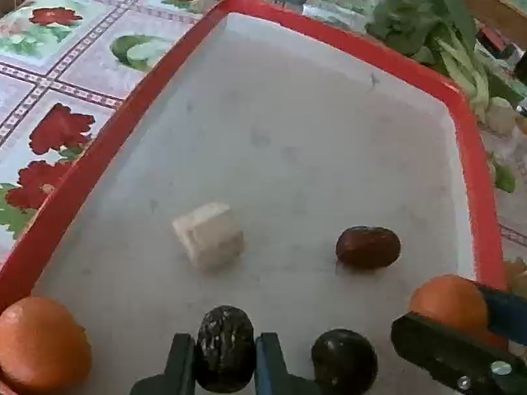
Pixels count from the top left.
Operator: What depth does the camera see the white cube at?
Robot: 6.0 inches
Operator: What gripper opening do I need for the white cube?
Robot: 1.0 inches
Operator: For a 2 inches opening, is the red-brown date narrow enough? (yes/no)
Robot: Yes
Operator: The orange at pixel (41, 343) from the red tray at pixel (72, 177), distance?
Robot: 2.9 inches
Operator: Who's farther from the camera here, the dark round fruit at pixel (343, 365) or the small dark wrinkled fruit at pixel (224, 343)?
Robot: The dark round fruit
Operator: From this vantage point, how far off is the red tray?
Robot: 6.1 inches
